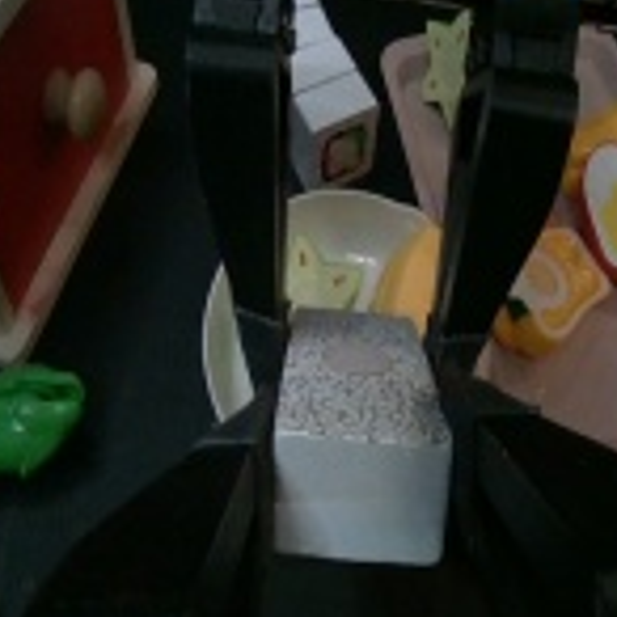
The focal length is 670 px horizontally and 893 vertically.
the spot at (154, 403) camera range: 31 centimetres
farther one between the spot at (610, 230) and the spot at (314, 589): The spot at (610, 230)
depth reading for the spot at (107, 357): 32 centimetres
